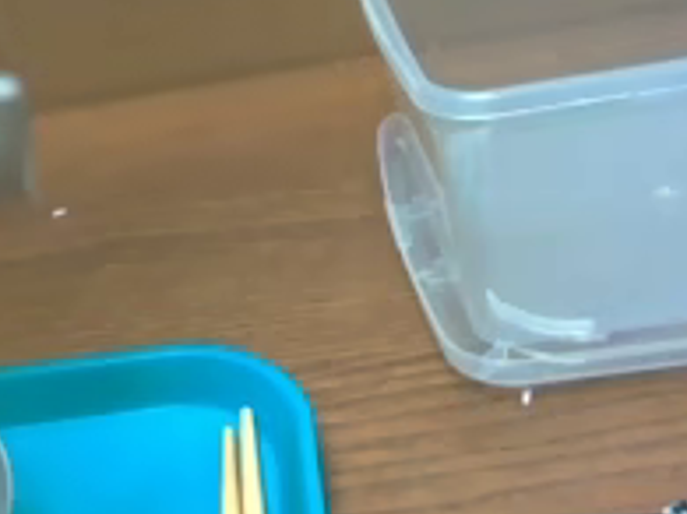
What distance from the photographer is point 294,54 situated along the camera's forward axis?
0.63m

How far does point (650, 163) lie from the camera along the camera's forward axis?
35.2cm

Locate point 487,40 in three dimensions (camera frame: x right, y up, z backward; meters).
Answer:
(0.059, 0.092, -0.501)

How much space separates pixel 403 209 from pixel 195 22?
0.19m

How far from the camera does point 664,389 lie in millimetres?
390

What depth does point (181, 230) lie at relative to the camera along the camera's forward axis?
504mm

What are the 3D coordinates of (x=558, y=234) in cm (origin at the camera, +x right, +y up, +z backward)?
(6.3, 0.8, -37.0)

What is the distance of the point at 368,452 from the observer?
379mm

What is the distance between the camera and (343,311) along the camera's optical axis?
0.44 m

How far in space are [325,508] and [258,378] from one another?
6.2 cm

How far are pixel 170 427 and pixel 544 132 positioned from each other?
0.511 feet

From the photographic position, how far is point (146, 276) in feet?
1.56

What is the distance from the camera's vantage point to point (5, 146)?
0.23m

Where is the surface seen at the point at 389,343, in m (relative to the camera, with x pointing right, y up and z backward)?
(0.014, -0.030, -0.424)

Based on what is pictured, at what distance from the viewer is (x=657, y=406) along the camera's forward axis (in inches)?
15.12
